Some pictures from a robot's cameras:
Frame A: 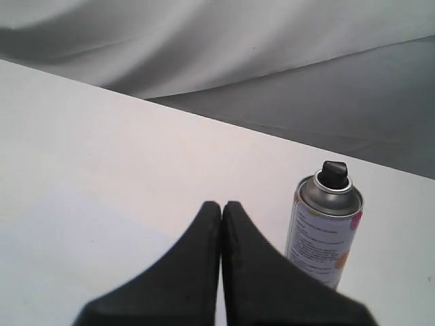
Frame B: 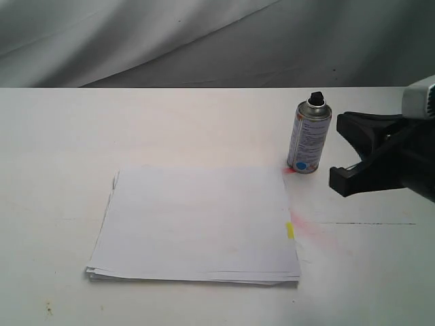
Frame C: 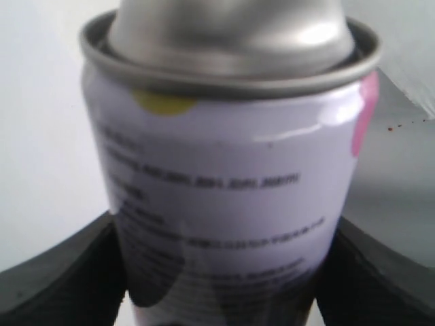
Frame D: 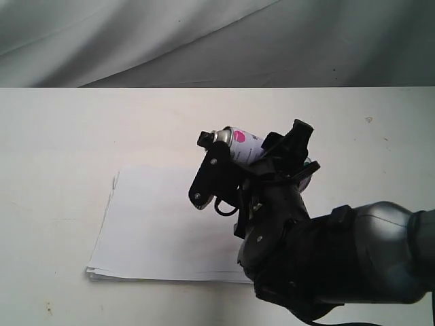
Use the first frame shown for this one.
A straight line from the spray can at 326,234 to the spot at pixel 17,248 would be 14 in long.
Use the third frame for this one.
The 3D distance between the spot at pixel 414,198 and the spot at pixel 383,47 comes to 16 in.
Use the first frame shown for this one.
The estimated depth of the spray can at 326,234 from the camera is 11 in.
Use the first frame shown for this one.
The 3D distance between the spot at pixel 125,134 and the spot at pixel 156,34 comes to 15 in.
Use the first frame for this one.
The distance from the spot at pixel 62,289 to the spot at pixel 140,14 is 29 in.
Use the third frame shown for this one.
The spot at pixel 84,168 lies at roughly 9 in from the camera.
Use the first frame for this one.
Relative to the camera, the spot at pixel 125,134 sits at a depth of 25 in.
